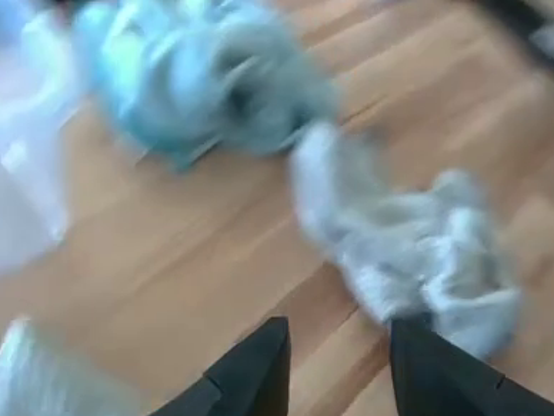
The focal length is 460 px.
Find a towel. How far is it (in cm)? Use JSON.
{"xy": [209, 80], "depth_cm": 32.3}
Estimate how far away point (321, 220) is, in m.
0.36
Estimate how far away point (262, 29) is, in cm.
36.2
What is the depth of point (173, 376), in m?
0.30
